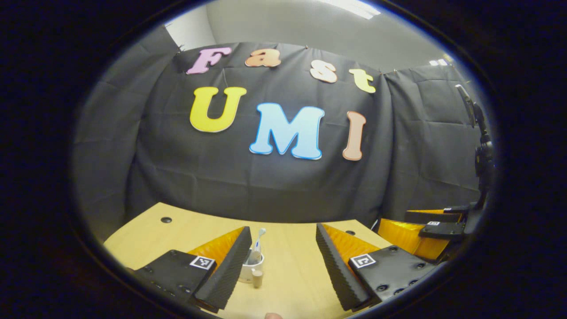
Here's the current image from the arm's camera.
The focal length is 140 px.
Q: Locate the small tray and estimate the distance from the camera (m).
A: Not visible
